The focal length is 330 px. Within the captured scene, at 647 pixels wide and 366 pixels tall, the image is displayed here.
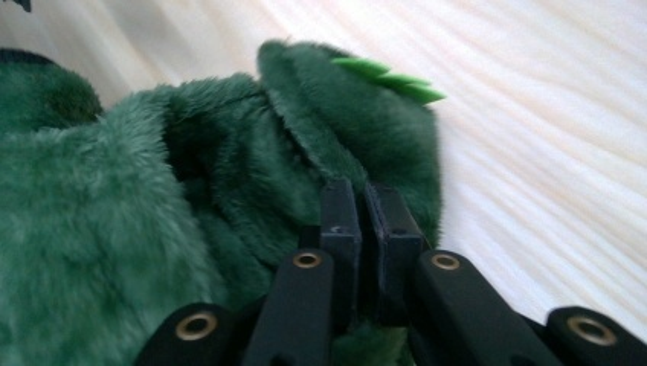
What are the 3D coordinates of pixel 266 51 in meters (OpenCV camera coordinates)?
(-0.020, -0.046, 0.116)

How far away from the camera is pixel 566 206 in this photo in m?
0.135

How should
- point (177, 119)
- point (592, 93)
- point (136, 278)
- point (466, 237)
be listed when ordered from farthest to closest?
point (592, 93) → point (466, 237) → point (177, 119) → point (136, 278)

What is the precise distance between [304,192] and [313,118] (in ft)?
0.082

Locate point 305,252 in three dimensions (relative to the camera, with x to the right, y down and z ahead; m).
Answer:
(-0.004, 0.015, 0.071)

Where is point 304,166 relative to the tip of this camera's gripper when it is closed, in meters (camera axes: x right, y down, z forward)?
(-0.015, -0.012, 0.004)

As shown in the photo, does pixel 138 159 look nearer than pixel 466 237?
Yes

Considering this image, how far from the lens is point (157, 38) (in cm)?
18.0

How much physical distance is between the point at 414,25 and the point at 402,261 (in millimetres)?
144

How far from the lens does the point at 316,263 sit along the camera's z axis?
0.068 metres

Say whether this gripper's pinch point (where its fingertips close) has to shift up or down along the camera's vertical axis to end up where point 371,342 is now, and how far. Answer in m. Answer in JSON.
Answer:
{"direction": "down", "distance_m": 0.034}

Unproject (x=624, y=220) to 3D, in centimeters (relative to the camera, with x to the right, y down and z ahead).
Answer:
(12.1, 1.5, 13.2)

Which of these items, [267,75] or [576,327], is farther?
[267,75]

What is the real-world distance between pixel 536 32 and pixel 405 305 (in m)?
0.166

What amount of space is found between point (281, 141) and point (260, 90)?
0.075 ft

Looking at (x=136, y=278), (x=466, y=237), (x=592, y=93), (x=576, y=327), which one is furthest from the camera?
(x=592, y=93)

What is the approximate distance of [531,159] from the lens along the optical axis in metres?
0.143

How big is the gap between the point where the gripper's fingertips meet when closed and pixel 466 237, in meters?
0.055

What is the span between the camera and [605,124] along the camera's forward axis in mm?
147

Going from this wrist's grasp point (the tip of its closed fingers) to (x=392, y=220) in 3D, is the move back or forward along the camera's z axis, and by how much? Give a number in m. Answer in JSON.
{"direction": "back", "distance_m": 0.033}

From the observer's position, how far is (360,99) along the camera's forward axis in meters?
0.109

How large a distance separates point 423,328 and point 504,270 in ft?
0.259

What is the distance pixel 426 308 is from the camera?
0.067 metres

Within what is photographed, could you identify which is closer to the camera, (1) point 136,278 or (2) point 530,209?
(1) point 136,278

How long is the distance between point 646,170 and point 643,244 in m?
0.033

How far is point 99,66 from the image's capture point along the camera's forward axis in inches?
6.91

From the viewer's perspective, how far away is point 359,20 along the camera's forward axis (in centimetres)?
17.6
